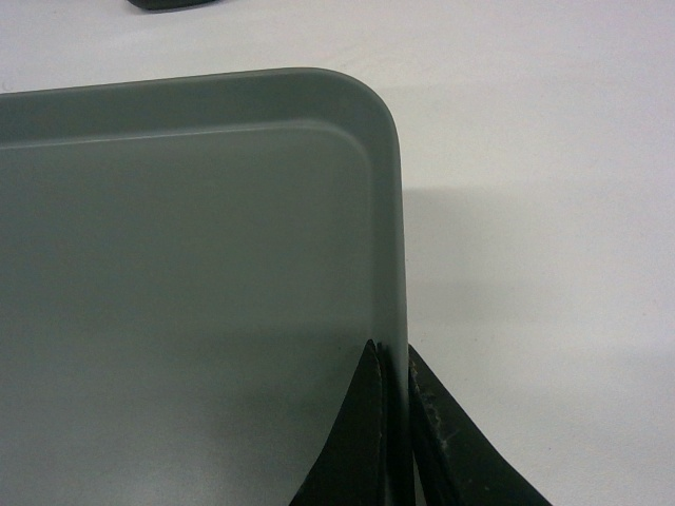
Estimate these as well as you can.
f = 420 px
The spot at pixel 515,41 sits 28 cm from the camera.
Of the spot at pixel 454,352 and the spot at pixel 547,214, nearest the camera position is the spot at pixel 454,352.
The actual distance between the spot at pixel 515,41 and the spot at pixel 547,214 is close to 15 cm.
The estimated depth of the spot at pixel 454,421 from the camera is 7 cm.
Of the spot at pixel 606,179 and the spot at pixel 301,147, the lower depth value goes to the spot at pixel 301,147.
